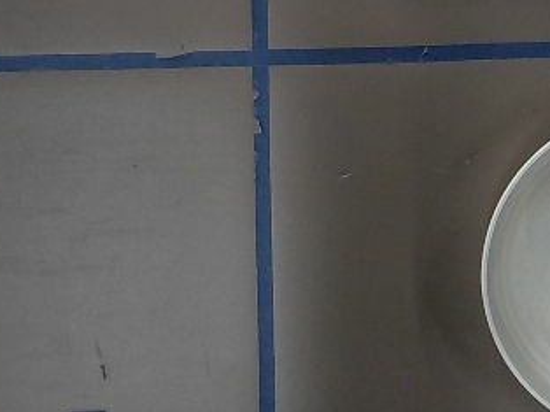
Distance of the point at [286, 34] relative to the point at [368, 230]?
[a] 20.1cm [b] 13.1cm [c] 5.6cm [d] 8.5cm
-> b
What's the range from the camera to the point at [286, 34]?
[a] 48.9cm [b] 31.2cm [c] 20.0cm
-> a
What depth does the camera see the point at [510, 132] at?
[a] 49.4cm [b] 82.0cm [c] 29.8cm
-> a
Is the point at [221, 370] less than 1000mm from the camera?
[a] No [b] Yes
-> b
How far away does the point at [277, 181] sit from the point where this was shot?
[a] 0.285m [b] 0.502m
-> b
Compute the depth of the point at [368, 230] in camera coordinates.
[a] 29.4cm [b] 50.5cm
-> b
